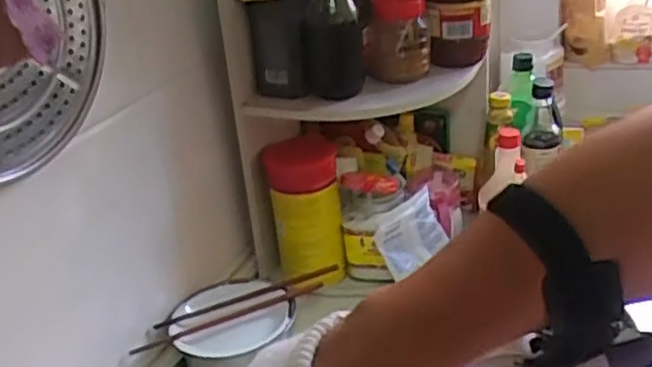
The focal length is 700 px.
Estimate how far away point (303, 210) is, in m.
0.975
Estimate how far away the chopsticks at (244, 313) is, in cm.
88.5
